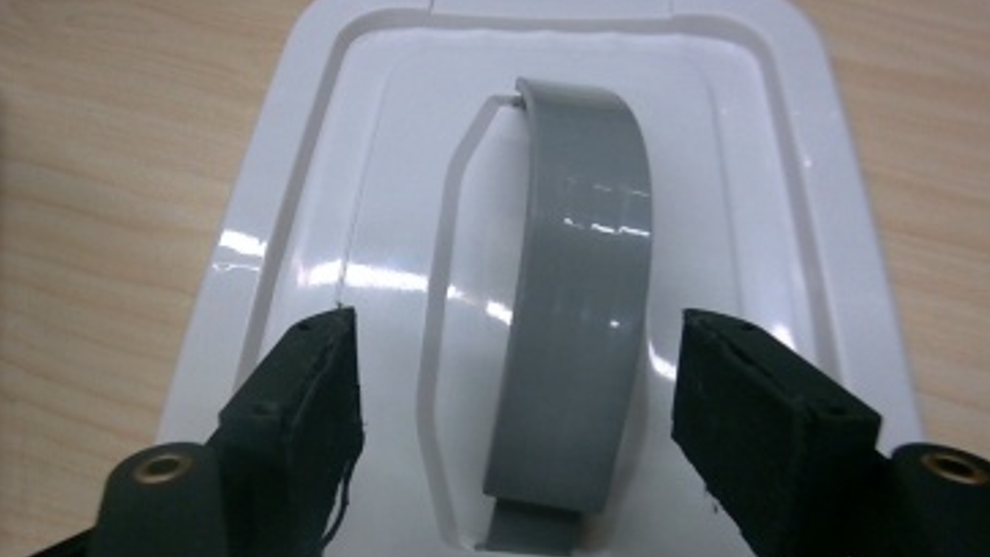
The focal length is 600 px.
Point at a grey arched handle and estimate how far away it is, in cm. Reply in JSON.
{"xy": [582, 298], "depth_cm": 11.1}
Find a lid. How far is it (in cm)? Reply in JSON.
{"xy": [342, 189], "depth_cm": 16.9}
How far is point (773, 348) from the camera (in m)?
0.083
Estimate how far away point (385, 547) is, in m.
0.132
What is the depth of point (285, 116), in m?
0.178
